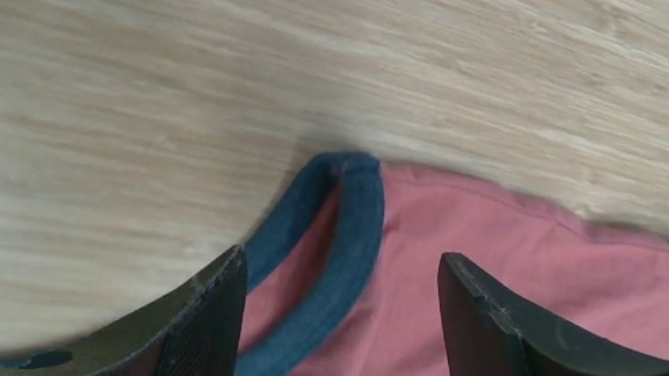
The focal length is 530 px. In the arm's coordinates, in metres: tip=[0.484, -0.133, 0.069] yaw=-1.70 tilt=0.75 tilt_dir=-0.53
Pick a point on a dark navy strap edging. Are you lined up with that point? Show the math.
Dark navy strap edging: at (300, 333)
Going straight down, the gripper lands at: (302, 220)
Gap right in the picture ~ -0.003 m
Gap up in the picture ~ -0.041 m
Picture right, in the arm's axes = (cos(yaw), sin(yaw)) = (cos(-1.70), sin(-1.70)) = (-0.129, -0.992)
Picture up, in the arm's axes = (-sin(yaw), cos(yaw)) = (0.992, -0.129)
Move = gap right * picture right + gap up * picture up = -0.003 * (-0.129, -0.992) + (-0.041) * (0.992, -0.129) = (-0.040, 0.008) m
New position = tip + move = (0.484, -0.133) + (-0.040, 0.008) = (0.444, -0.125) m
Distance to move = sqrt((-0.040)**2 + 0.008**2) = 0.041 m
Lined up (within 0.02 m)? 0.041 >= 0.02, so no
